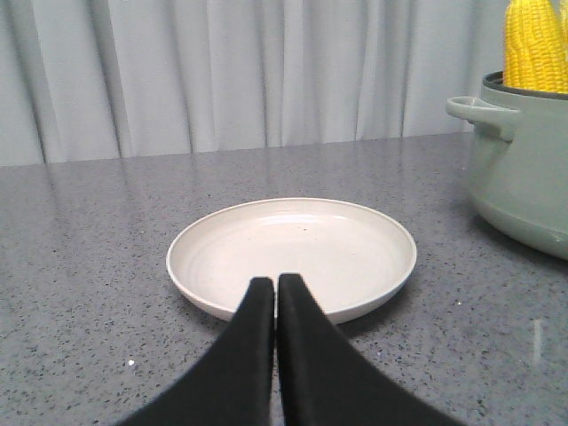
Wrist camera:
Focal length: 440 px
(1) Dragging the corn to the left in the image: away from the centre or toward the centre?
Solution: Toward the centre.
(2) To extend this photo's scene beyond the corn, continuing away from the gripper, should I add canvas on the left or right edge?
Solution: Right.
